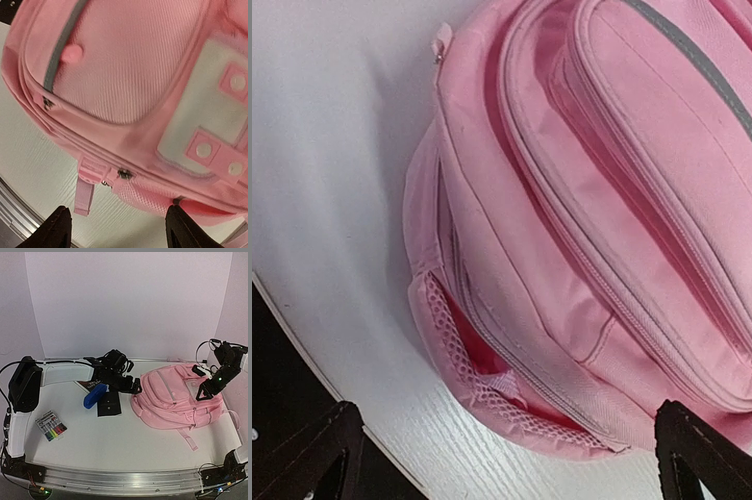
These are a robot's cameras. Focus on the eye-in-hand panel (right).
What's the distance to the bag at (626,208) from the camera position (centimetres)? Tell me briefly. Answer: The camera is 11.9 centimeters from the bag at (626,208).
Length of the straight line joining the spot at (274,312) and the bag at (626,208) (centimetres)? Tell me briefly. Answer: Looks like 17.4 centimeters.
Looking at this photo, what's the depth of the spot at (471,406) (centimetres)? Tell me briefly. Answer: 14.7 centimeters or so.
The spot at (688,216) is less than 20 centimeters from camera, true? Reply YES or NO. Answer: YES
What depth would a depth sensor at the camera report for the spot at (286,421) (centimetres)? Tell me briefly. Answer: Approximately 15.0 centimeters.
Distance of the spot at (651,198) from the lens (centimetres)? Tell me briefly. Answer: Roughly 11.4 centimeters.
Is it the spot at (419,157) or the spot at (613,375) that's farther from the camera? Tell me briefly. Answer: That's the spot at (419,157).
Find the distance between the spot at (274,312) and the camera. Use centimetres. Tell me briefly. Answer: 15.8 centimeters from the camera.
